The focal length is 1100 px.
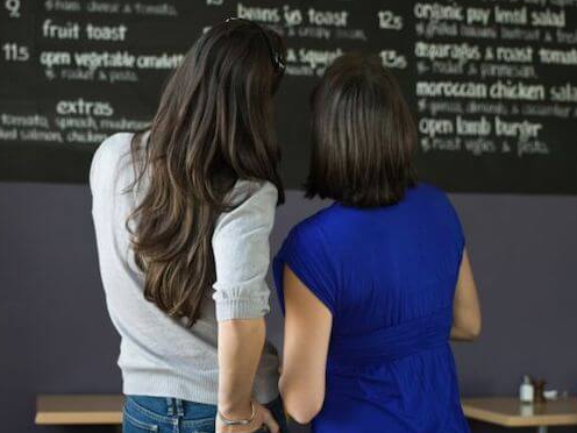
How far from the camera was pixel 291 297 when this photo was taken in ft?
6.02

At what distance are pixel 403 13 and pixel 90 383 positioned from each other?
6.05 ft

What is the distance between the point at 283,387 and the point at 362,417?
0.14 metres

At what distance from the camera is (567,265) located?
176 inches

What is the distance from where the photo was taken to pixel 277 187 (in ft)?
6.41

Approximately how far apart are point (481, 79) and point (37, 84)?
172cm

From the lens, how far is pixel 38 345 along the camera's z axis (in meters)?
3.88

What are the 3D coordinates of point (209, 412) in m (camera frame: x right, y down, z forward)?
(-0.14, 0.34, 1.91)

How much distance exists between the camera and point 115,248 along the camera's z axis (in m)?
1.96

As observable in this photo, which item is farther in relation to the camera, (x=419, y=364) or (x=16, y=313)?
(x=16, y=313)

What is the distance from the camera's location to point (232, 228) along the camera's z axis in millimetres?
1854

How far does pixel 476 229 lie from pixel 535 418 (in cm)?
93

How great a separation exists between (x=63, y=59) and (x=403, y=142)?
7.56 ft

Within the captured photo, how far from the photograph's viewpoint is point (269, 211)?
190 centimetres

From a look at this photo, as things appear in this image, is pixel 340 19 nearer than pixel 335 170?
No

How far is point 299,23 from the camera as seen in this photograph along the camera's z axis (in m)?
4.18

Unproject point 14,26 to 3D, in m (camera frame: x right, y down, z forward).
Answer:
(-0.97, -0.68, 3.88)

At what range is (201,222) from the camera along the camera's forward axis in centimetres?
187

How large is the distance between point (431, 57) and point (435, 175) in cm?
46

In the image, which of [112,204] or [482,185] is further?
[482,185]

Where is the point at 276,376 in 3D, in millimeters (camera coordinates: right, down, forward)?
(-22, 295, 2020)
